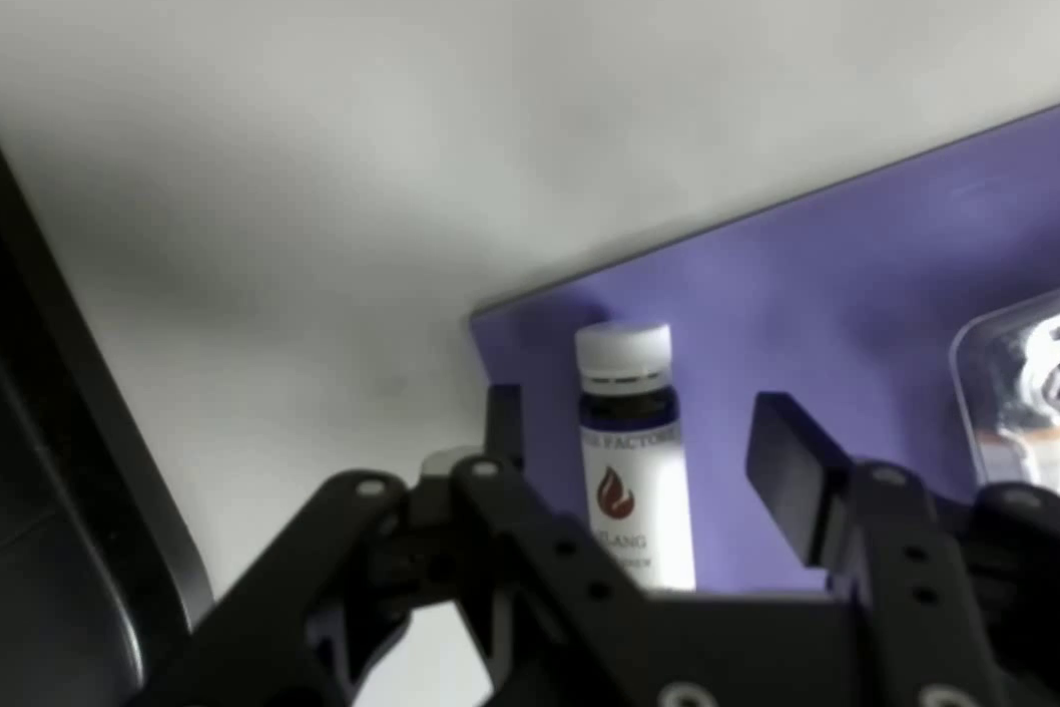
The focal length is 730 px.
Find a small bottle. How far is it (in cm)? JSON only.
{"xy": [638, 501], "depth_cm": 15.9}
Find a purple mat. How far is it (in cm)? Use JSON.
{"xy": [826, 307], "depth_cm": 17.8}
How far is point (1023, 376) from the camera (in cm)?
16.4
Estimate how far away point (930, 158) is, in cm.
17.2
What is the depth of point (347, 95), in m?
0.168
